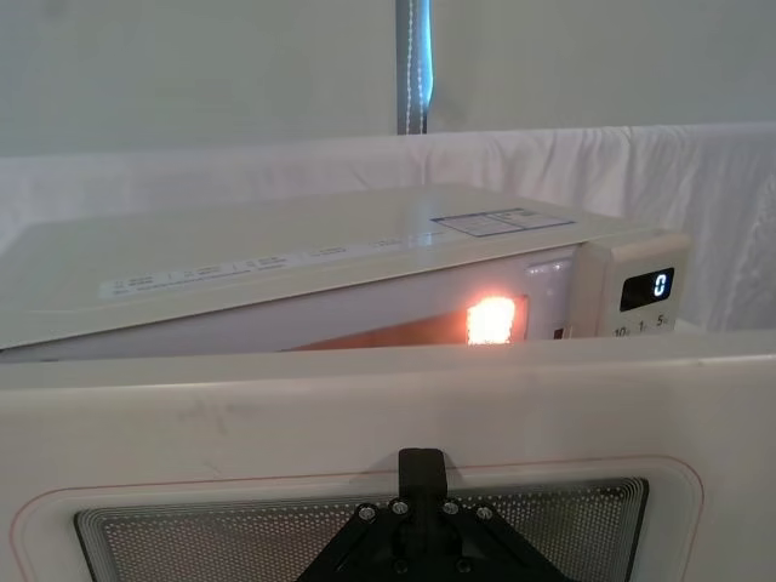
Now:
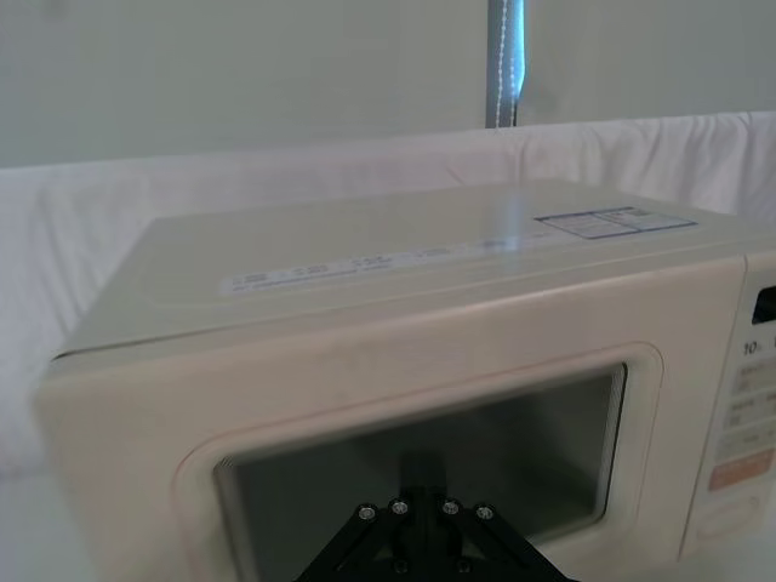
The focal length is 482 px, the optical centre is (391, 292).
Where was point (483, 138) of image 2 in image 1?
[389, 146]
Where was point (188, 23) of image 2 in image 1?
[79, 18]
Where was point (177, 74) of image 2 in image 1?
[69, 72]
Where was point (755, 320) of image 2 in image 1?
[623, 308]
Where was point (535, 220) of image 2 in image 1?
[431, 220]
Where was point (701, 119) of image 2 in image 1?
[590, 132]
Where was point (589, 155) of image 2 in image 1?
[491, 162]
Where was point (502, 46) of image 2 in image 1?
[410, 57]
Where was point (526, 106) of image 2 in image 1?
[435, 115]
